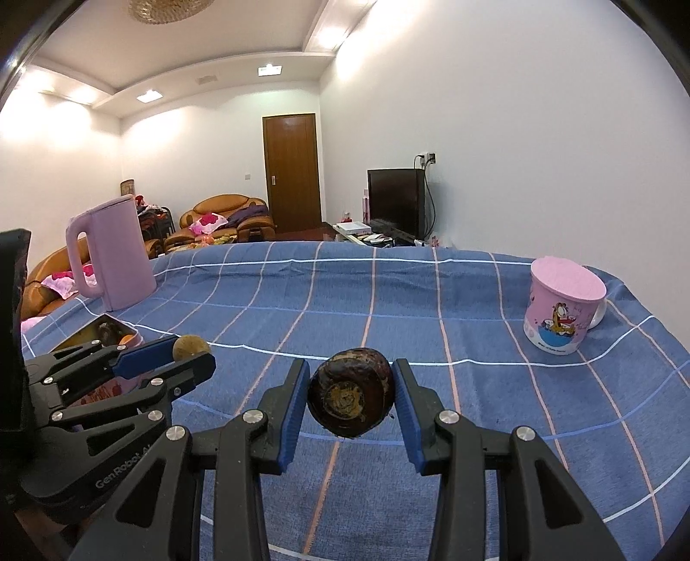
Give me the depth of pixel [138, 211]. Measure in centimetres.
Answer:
Around 288.5 centimetres.
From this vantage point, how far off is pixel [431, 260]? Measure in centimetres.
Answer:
Maybe 36.2 centimetres.
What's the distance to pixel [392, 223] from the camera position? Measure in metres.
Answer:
It's 1.848 metres away.
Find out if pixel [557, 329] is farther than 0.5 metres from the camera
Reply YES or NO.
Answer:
NO
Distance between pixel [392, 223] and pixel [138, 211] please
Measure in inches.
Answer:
They're about 145.3 inches apart.
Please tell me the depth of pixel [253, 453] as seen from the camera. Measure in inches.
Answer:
Approximately 2.4 inches.
